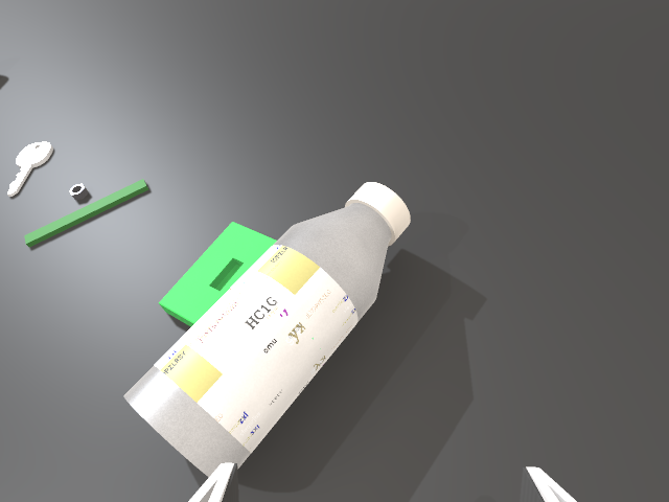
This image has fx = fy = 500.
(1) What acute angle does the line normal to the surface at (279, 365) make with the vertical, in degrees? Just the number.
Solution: 56
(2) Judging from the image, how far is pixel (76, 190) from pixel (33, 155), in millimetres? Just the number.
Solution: 65
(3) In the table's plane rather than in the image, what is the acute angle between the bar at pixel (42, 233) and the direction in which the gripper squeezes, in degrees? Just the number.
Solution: 30
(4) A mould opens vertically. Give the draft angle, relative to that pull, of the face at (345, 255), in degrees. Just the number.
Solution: 55
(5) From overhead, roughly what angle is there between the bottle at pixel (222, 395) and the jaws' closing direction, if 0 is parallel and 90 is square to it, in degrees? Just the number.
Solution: 52
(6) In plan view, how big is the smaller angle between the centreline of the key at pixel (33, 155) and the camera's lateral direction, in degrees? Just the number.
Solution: 87
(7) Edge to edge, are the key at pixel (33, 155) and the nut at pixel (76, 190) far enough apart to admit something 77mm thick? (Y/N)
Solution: N
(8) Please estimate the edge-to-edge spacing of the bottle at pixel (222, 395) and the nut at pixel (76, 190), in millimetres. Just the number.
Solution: 168
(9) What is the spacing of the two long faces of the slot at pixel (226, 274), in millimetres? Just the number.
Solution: 8
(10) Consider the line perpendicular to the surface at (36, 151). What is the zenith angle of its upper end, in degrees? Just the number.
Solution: 1
